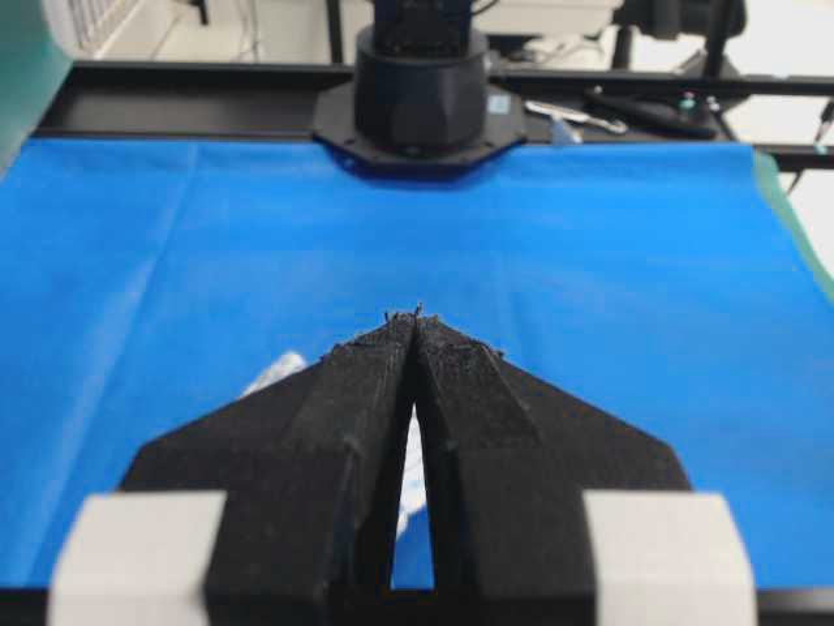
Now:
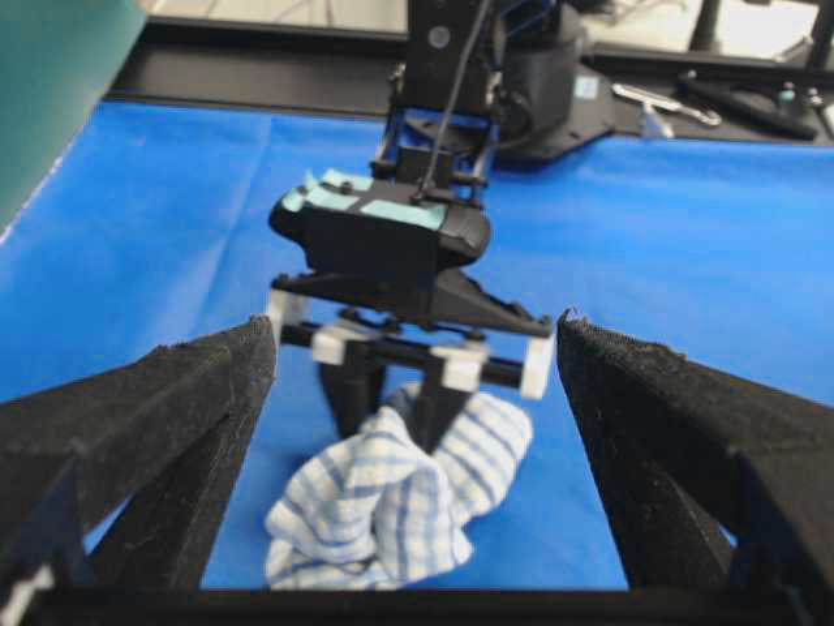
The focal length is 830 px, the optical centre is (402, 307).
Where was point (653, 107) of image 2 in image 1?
[563, 119]
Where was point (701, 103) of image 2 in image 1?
[608, 114]
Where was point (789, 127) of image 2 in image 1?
[689, 130]
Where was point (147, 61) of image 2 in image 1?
[75, 103]
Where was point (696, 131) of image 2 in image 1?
[603, 137]
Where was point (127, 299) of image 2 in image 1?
[56, 316]
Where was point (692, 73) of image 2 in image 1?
[598, 88]
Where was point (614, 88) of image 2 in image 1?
[526, 104]
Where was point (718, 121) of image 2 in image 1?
[624, 129]
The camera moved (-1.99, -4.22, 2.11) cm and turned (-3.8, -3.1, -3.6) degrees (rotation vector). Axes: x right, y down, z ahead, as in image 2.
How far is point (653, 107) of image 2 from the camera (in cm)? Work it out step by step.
In image 1: (563, 119)
Lens distortion: small
Without the rotation = (563, 119) rotated by (3.8, 3.1, 3.6) degrees = (627, 70)
Parallax in y = 70 - 107 = -37 px
Pixels from centre = 70 - 307 = -237 px
Depth = (focal length * move down - pixels from centre * move ahead) / parallax = (830 * (-4.22) - (-237) * 2.11) / (-37) = (-3502.6 - (-500.07)) / (-37) = -3002.53 / (-37) = 81.1 cm
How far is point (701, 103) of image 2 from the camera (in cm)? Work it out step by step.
In image 1: (608, 114)
Lens distortion: small
Without the rotation = (608, 114) rotated by (3.8, 3.1, 3.6) degrees = (674, 67)
Parallax in y = 67 - 103 = -36 px
Pixels from centre = 67 - 307 = -240 px
Depth = (focal length * move down - pixels from centre * move ahead) / parallax = (830 * (-4.22) - (-240) * 2.11) / (-36) = (-3502.6 - (-506.4)) / (-36) = -2996.2 / (-36) = 83.2 cm
